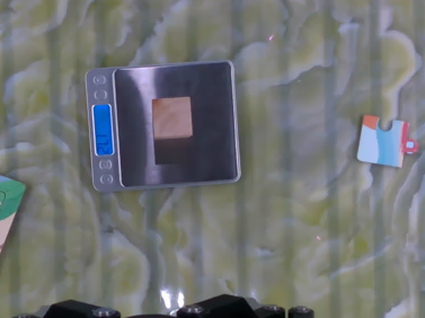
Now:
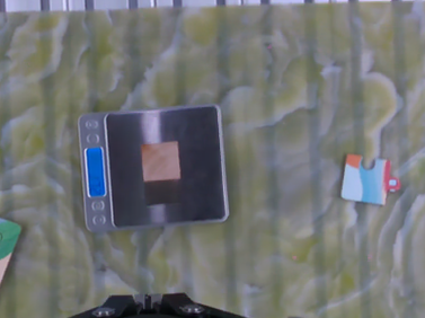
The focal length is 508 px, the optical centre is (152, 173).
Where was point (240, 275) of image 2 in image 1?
[251, 238]
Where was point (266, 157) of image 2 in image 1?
[280, 116]
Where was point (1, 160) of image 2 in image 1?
[4, 117]
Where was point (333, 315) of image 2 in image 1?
[346, 279]
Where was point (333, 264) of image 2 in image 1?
[346, 228]
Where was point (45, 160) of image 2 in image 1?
[50, 117]
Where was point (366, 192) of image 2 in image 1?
[383, 154]
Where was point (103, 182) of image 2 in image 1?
[110, 140]
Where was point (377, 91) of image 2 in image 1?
[395, 50]
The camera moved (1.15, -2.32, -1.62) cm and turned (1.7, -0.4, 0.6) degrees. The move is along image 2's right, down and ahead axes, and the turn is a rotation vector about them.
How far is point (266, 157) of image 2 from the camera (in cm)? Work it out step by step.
Match in image 1: (280, 116)
Lens distortion: small
Corrected for the turn = (280, 116) rotated by (-1.7, 0.4, -0.6) degrees = (283, 130)
Disparity in y = 130 - 157 = -27 px
Pixels from centre = 130 - 173 = -43 px
Depth = (focal length * move down - pixels from centre * move ahead) / disparity = (508 * (-2.32) - (-43) * (-1.62)) / (-27) = (-1178.56 - 69.66) / (-27) = -1248.22 / (-27) = 46.2 cm
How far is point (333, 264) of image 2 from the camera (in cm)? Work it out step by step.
Match in image 1: (346, 228)
Lens distortion: small
Corrected for the turn = (346, 228) rotated by (-1.7, 0.4, -0.6) degrees = (351, 241)
Disparity in y = 241 - 264 = -23 px
Pixels from centre = 241 - 173 = 68 px
Depth = (focal length * move down - pixels from centre * move ahead) / disparity = (508 * (-2.32) - 68 * (-1.62)) / (-23) = (-1178.56 - (-110.16)) / (-23) = -1068.4 / (-23) = 46.5 cm
